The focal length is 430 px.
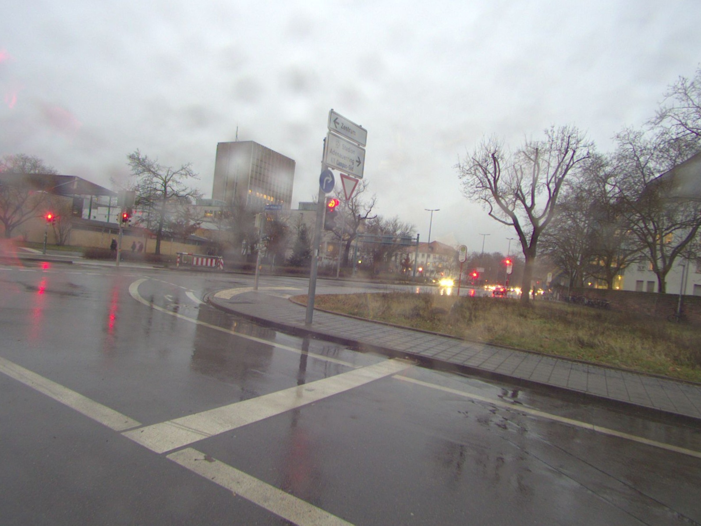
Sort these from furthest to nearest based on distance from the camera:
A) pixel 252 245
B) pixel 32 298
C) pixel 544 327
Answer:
pixel 252 245 > pixel 544 327 > pixel 32 298

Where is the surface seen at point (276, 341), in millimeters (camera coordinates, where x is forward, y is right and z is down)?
(8621, -1502, 1518)

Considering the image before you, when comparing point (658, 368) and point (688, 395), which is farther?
point (658, 368)

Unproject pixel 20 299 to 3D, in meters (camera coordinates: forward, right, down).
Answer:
(9.26, -7.38, 0.77)

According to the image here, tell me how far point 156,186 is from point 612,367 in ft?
163

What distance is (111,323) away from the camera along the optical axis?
8.10 metres

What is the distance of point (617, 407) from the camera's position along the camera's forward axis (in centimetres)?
709

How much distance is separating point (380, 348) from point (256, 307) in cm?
522

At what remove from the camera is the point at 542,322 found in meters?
15.3

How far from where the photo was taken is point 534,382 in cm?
767

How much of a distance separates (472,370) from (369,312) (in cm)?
604

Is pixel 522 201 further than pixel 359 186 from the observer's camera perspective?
Yes

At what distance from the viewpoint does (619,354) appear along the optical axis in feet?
35.7

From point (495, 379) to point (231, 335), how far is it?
515cm

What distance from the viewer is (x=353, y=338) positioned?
9652 millimetres

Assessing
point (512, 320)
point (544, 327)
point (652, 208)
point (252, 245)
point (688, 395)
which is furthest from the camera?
point (252, 245)

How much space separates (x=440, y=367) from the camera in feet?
27.5

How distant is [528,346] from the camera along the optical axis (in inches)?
420

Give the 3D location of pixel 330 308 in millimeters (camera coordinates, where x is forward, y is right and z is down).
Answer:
(14155, -689, 1430)

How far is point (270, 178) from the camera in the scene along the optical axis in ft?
36.4

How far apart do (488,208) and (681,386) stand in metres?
21.1

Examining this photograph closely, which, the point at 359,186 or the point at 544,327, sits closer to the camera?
the point at 359,186

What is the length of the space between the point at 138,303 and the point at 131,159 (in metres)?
44.8
